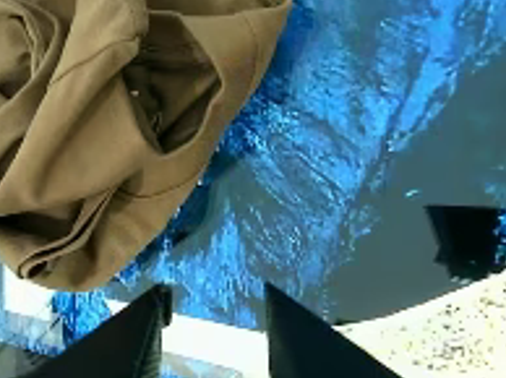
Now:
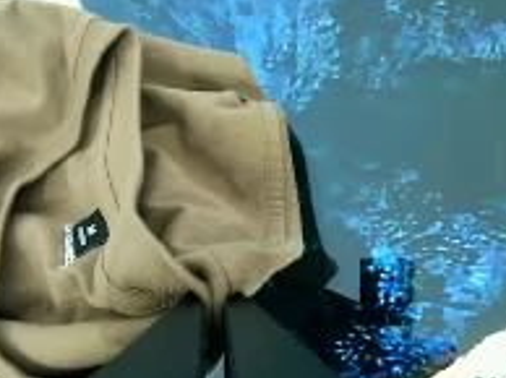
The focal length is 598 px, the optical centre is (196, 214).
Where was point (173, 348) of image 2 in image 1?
on the gripper
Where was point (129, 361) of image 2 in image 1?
on the gripper
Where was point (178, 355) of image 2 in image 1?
on the gripper
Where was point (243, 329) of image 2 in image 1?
on the gripper
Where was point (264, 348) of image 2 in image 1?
on the gripper
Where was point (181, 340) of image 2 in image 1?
on the gripper
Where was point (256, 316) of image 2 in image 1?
on the gripper
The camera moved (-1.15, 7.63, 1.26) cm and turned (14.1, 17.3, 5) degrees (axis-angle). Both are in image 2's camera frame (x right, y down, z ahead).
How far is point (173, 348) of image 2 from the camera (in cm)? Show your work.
Match in image 1: it moves with the camera, so can't triangulate
Estimated depth ≈ 12.3 cm
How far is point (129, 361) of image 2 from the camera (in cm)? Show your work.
Match in image 1: it moves with the camera, so can't triangulate
Estimated depth ≈ 11.6 cm
